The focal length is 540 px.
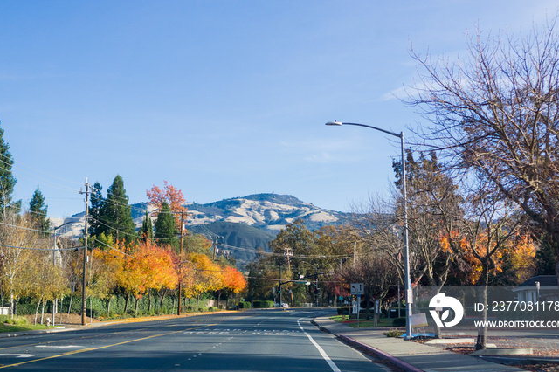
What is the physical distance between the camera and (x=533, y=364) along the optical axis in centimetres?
1428

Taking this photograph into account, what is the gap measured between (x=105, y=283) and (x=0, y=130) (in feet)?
80.6

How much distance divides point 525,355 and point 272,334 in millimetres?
16899

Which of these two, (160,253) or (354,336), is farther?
(160,253)

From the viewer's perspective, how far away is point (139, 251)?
211 feet

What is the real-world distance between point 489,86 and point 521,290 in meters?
41.3

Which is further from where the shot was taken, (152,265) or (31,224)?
(152,265)

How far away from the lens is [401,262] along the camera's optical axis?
35.4m

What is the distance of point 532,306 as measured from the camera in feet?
130

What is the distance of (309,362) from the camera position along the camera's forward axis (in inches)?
641

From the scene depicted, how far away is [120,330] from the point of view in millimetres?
35477

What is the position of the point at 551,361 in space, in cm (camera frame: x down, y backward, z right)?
(462, -1441, 714)

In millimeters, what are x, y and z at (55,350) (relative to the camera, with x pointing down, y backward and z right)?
(5892, -19449, -8018)

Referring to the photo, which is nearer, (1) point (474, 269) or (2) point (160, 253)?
(1) point (474, 269)

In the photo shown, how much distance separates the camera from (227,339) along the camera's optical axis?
1057 inches

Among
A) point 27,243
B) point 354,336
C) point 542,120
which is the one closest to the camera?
point 542,120

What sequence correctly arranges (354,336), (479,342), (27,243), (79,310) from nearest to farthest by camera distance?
(479,342) → (354,336) → (27,243) → (79,310)

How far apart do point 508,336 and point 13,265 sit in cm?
3599

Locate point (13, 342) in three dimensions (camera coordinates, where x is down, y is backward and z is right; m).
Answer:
(7.20, -24.94, -12.22)

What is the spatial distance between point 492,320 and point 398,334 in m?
17.3

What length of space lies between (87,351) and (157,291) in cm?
5644

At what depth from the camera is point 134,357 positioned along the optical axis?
1702cm

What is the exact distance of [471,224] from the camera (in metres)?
23.9
